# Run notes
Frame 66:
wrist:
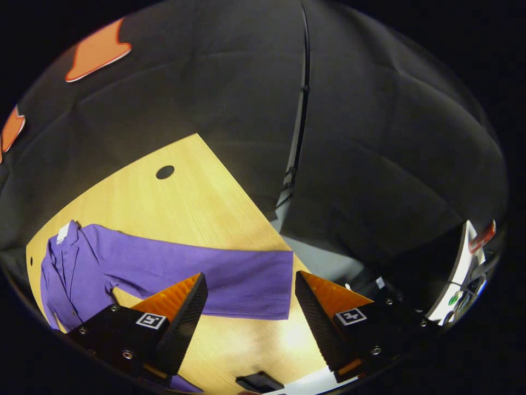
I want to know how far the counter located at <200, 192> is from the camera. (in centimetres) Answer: 36.0
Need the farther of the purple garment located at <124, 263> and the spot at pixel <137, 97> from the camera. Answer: spot at pixel <137, 97>
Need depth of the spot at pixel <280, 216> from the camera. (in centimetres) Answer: 113.1
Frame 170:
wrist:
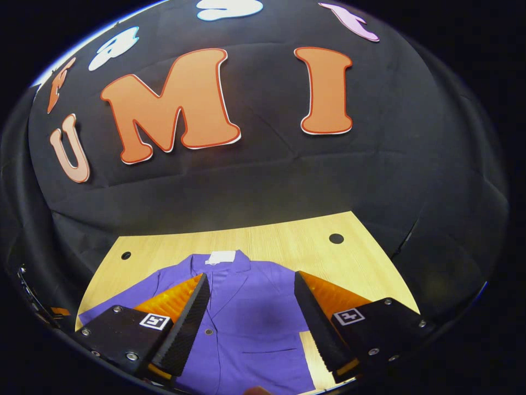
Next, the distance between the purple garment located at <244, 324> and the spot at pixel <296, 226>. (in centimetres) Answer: 43.6
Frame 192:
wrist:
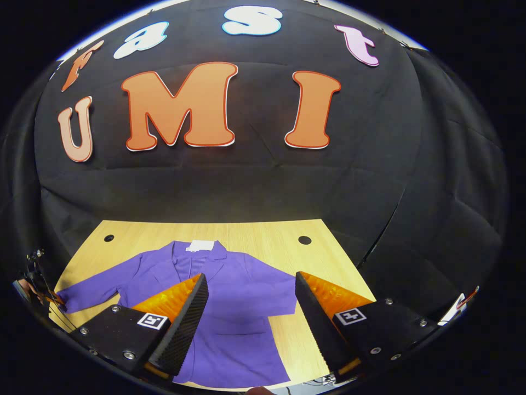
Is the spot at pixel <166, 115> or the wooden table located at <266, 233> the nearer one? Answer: spot at pixel <166, 115>
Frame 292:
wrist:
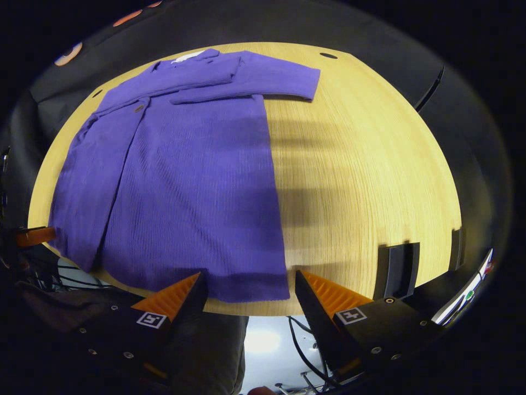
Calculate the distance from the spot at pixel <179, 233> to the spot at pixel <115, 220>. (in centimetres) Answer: 8.8
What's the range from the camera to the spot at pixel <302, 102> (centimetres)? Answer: 20.9
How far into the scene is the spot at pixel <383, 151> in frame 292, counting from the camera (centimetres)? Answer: 18.5
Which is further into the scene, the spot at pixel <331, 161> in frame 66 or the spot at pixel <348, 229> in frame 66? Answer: spot at pixel <348, 229> in frame 66
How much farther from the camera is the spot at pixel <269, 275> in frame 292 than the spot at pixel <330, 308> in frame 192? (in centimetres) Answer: 5.7
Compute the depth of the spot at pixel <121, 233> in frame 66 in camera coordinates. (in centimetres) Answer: 27.5
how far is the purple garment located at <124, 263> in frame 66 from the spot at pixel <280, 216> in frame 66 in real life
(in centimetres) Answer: 97.3
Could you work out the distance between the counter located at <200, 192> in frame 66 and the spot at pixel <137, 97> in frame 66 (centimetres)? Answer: 32.6
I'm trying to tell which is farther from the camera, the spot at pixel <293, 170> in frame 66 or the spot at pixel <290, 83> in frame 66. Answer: spot at pixel <293, 170> in frame 66
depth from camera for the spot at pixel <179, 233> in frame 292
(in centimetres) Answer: 14.5
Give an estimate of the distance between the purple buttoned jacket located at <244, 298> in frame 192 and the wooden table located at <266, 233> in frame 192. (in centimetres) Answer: 34.2
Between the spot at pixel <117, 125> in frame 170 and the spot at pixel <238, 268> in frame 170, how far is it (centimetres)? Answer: 56.7
